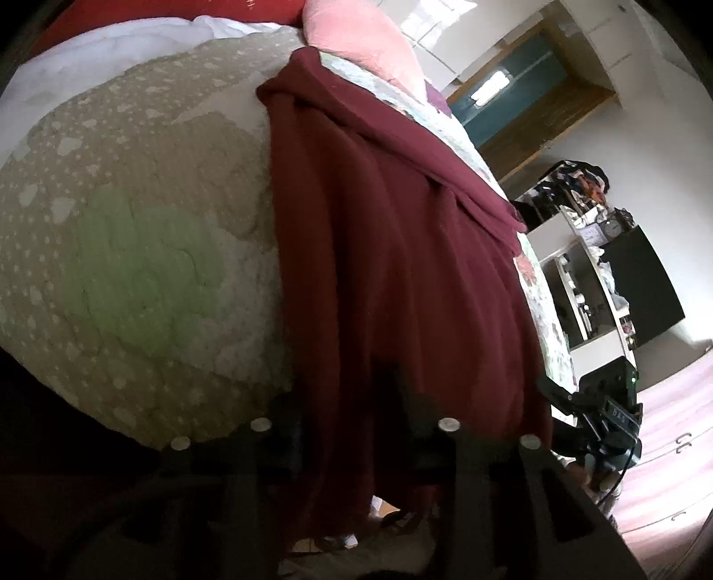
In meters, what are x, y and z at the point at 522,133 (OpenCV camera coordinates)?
(1.812, -1.818, 2.140)

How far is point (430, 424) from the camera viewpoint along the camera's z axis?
0.076 m

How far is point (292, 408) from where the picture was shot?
0.087 metres

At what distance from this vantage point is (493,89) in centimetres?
210.8

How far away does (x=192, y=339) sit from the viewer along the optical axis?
0.091 meters

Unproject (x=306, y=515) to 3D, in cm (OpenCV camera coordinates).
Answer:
(-1.9, 8.4, 8.2)

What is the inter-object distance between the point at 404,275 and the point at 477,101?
3.412 meters

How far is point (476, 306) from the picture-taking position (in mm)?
189

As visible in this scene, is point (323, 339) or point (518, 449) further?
point (323, 339)

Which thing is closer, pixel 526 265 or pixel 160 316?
pixel 160 316

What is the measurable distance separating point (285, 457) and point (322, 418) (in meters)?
0.033

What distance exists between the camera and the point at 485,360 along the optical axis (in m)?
0.172

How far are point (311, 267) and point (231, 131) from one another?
0.120 metres

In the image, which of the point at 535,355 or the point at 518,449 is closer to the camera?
the point at 518,449

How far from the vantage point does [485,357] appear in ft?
0.569

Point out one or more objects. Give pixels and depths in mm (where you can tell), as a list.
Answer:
- maroon garment (392, 250): 147 mm
- pink pillow (360, 42)

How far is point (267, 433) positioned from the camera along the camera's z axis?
72mm

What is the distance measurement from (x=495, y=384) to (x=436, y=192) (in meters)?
0.177
